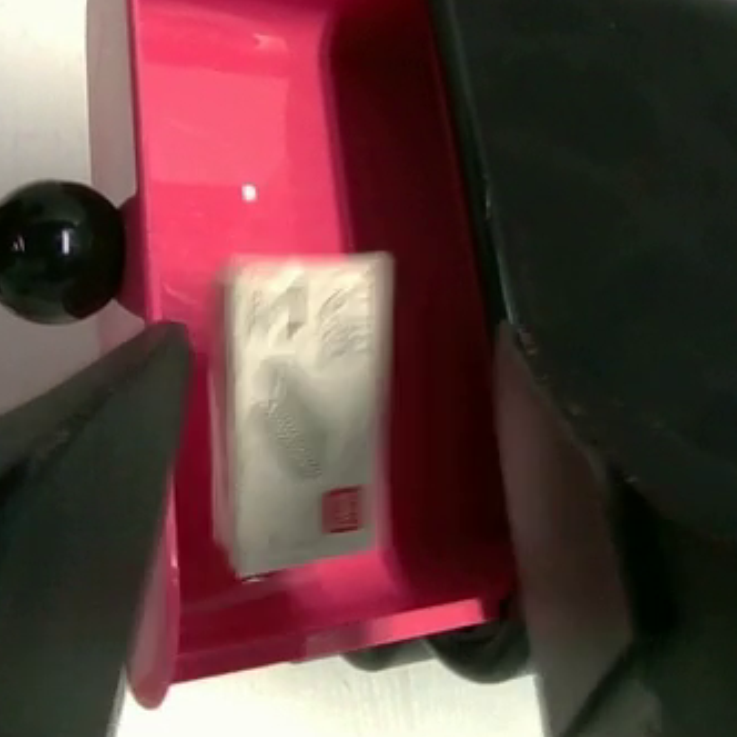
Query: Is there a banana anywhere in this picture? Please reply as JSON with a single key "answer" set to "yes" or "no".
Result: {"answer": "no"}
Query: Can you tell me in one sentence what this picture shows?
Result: A close-up view past dark gripper fingers shows a pink, drawer-like container holding a pale box with a small red square on it, with a shiny black ball-shaped knob to the left.
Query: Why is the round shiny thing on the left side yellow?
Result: It's black, not yellow.
Query: Would you say the drawer at column 198, row 58 is left or right of the gripper?
Result: Left.
